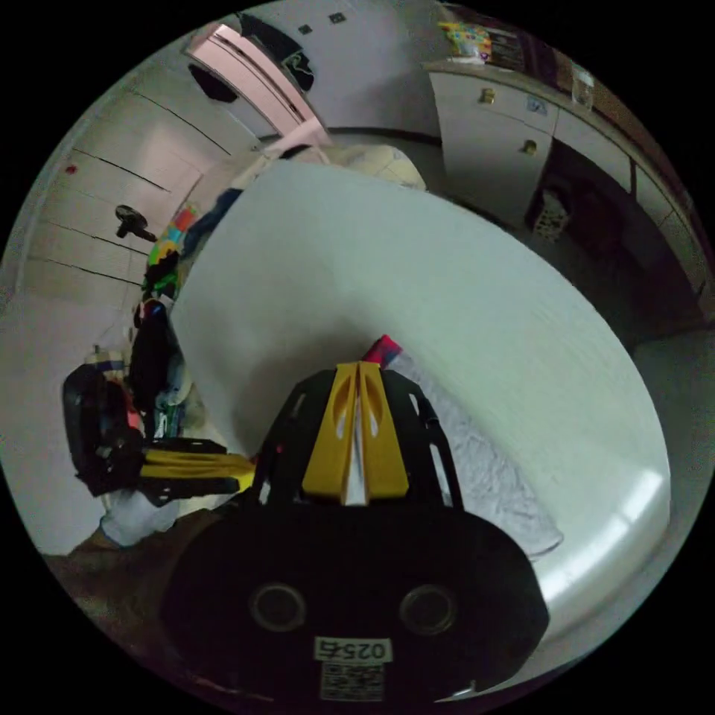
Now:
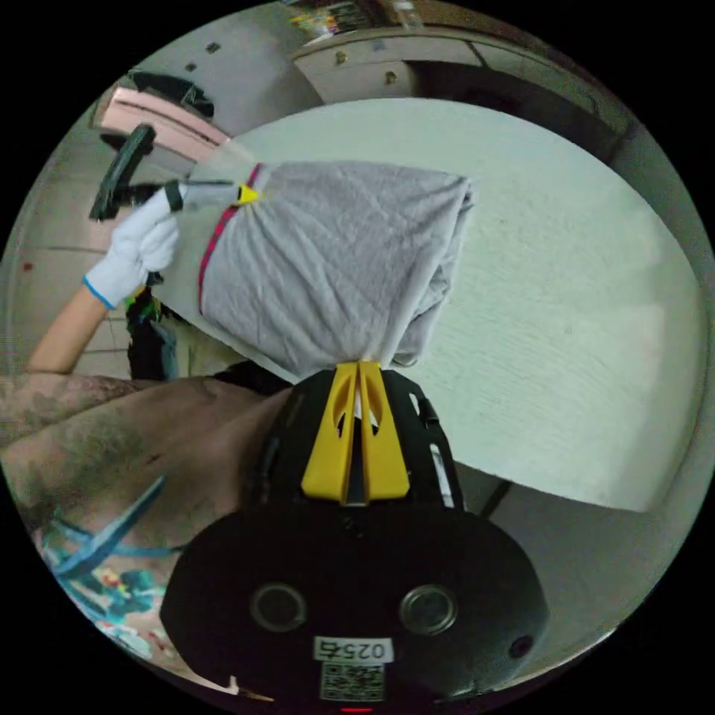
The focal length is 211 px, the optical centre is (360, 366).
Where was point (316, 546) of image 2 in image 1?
on the gripper
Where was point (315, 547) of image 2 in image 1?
on the gripper
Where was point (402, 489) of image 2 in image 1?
on the gripper
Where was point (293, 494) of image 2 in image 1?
on the gripper
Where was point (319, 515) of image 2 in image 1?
on the gripper
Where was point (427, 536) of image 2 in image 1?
on the gripper
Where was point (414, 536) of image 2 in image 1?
on the gripper
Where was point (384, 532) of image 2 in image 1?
on the gripper
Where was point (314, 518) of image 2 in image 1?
on the gripper
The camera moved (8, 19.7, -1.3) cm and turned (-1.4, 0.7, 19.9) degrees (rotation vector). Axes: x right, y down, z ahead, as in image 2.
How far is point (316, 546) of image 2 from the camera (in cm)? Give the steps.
In image 1: it moves with the camera, so can't triangulate
Depth ~ 4.0 cm
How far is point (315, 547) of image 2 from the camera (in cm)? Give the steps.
In image 1: it moves with the camera, so can't triangulate
Depth ~ 3.9 cm
